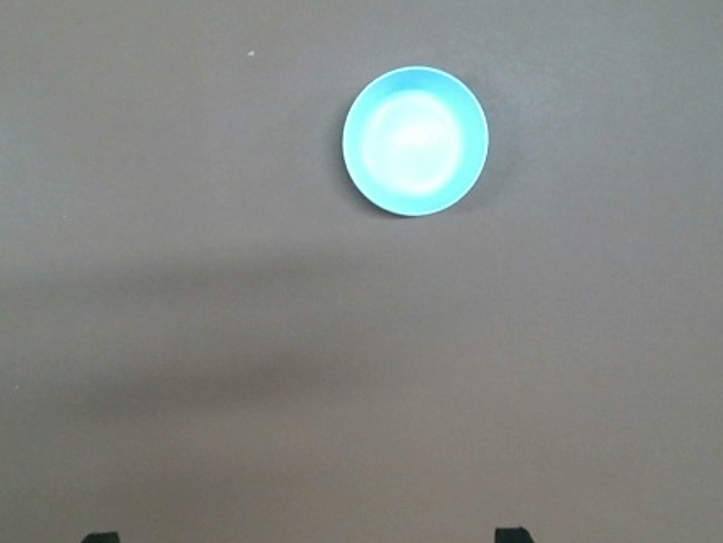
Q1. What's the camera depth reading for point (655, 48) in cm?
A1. The camera is 55.9 centimeters from point (655, 48).

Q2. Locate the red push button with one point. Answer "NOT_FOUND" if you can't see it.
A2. NOT_FOUND

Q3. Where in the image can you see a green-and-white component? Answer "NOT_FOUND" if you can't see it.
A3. NOT_FOUND

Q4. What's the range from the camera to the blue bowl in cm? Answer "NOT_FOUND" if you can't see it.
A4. Somewhere near 57.0 centimeters.

